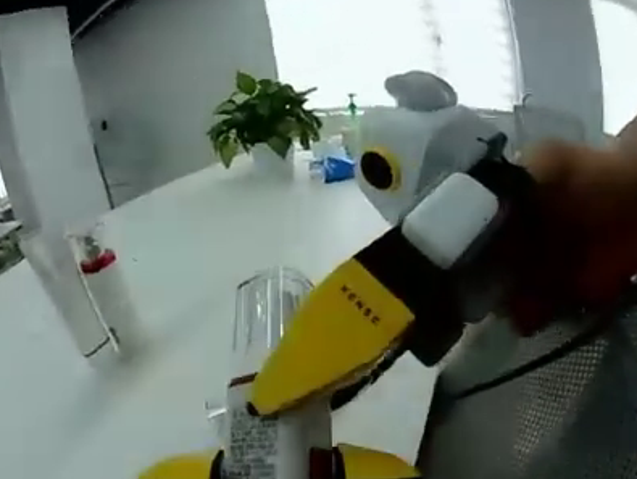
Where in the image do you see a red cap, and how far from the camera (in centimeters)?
(99, 262), 31.3 centimeters

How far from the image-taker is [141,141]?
9.569ft

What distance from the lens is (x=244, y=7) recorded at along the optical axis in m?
2.210

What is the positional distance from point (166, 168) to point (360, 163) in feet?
10.506

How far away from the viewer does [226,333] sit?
38.2 cm

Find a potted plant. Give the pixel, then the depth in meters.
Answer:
[263,121], 1.027 meters

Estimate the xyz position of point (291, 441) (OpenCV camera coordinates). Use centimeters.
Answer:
(-0.6, 5.5, 8.1)

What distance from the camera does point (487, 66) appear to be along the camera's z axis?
1929mm

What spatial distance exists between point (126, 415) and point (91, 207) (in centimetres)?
280.6

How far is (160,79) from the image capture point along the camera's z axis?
8.598 ft

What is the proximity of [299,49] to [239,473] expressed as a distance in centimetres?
267.5

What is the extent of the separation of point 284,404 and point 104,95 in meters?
3.832

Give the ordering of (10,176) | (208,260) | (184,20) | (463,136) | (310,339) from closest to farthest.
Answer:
(310,339) < (463,136) < (208,260) < (10,176) < (184,20)

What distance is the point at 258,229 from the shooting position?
691mm

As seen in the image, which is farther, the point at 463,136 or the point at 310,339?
the point at 463,136

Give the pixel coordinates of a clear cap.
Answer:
(273, 308)

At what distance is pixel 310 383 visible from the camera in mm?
83

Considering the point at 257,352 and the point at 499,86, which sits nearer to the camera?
the point at 257,352

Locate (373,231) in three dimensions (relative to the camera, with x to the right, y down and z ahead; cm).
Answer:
(10.1, -1.6, 62.2)

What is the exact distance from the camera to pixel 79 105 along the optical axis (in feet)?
7.212
